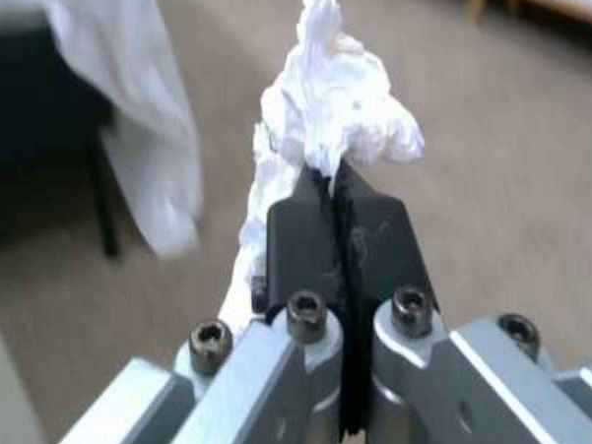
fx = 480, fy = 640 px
Query: the crumpled tissue at x=331, y=100 further than 200 mm from cam
Write 1 for yes and 0 for no.
Result: 0
Query: What's the as-the-crow-flies distance from the surface at x=188, y=198 to the surface at x=426, y=90?
Result: about 790 mm
Query: Which is the more distant of the surface at x=518, y=216 and the surface at x=412, y=96?
Result: the surface at x=412, y=96
